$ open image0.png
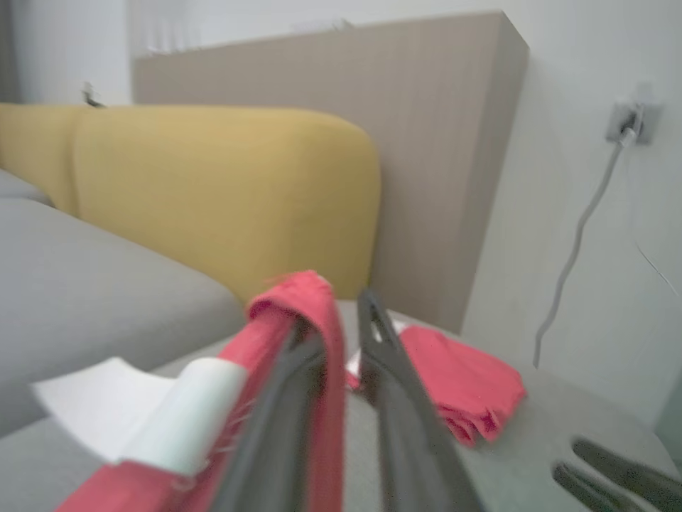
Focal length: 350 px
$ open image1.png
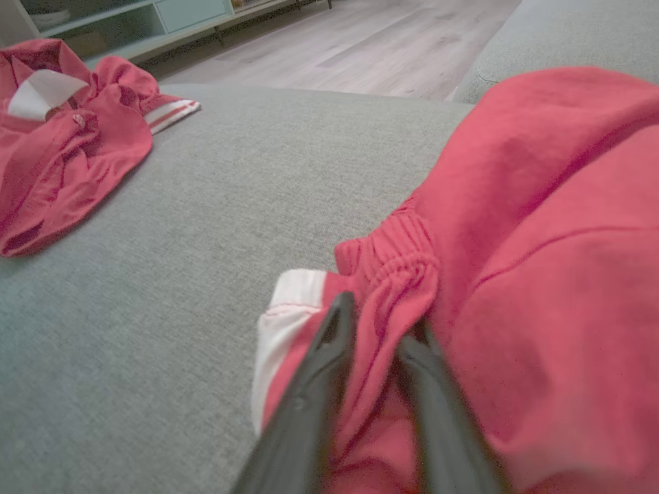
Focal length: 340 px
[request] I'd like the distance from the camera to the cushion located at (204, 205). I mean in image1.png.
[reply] approximately 20.2 cm
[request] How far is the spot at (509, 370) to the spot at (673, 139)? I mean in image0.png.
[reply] approximately 69.1 cm
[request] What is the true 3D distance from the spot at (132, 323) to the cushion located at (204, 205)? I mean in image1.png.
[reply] approximately 7.8 cm
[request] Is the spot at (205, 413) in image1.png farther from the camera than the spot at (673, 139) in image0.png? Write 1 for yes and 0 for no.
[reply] 0
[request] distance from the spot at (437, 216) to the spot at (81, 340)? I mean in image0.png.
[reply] approximately 67.3 cm
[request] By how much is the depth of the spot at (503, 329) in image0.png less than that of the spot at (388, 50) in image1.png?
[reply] 72.5 cm
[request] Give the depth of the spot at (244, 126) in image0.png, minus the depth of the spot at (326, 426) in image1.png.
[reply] 62.9 cm
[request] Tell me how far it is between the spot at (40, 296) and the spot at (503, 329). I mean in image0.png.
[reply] approximately 102.4 cm
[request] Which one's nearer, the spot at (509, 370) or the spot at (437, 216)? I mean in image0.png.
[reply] the spot at (509, 370)
